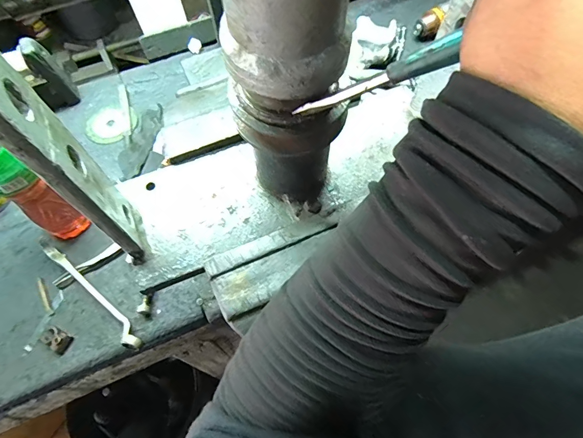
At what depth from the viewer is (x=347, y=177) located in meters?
0.325

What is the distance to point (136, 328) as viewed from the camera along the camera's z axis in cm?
52.0

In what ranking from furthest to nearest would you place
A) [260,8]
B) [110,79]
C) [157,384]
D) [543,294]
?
[543,294], [157,384], [110,79], [260,8]

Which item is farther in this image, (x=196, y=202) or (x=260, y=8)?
(x=196, y=202)

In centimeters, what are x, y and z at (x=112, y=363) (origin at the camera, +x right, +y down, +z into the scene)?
(-26.6, 21.3, 53.0)

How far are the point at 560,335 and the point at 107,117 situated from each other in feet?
2.550

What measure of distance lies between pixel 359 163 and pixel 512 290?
127.8 centimetres

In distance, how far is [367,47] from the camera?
29.48 inches

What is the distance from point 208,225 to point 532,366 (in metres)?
0.244

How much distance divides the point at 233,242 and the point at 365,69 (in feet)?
1.732

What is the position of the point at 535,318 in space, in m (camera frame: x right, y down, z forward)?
(0.872, 0.356, 1.278)

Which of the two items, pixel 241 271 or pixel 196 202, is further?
pixel 196 202

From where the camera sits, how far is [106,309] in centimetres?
52.9

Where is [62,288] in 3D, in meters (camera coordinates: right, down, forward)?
(-0.359, 0.109, 0.561)

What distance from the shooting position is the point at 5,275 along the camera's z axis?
0.581 metres

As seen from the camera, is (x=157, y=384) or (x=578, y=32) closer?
(x=578, y=32)

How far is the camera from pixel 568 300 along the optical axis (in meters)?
1.265

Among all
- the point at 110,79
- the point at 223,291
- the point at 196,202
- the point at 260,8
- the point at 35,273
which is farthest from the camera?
the point at 110,79

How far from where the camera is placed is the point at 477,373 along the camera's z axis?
0.199 meters

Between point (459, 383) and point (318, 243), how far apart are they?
0.130 m

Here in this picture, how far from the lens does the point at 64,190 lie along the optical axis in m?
0.193

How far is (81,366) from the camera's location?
0.504 metres

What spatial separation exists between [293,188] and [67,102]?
63.5cm
